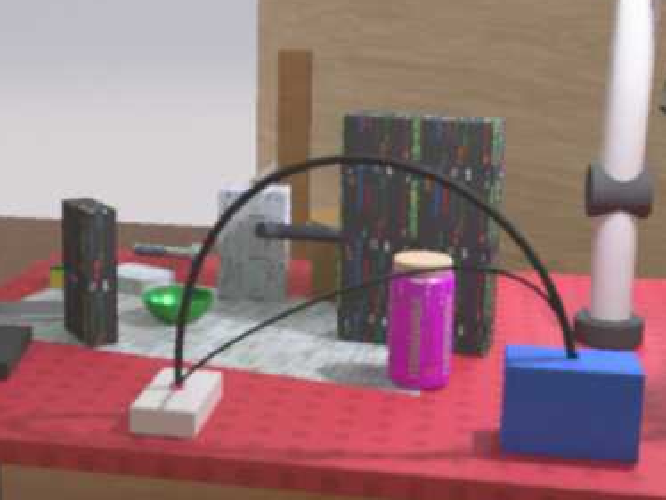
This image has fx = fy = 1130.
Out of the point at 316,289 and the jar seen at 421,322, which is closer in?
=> jar seen at 421,322
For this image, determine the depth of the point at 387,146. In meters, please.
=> 1.40
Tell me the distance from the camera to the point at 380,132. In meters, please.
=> 1.40
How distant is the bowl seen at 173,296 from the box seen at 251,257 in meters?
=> 0.13
